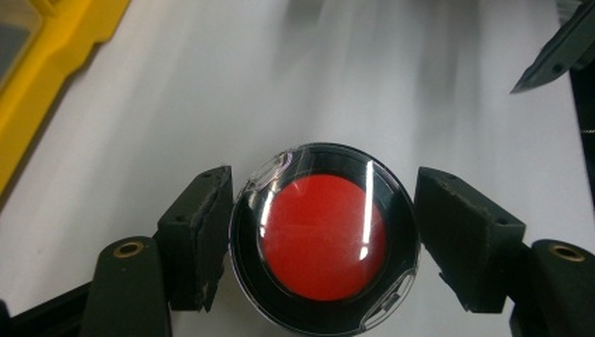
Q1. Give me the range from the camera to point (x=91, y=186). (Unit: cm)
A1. 14.6 centimeters

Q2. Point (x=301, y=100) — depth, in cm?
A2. 16.9 centimeters

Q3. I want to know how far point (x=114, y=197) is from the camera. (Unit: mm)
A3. 145 millimeters

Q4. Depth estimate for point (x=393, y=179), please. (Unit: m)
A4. 0.090 meters

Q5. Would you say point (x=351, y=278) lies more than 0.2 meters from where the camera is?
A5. no

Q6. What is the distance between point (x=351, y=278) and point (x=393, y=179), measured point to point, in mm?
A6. 31 millimeters

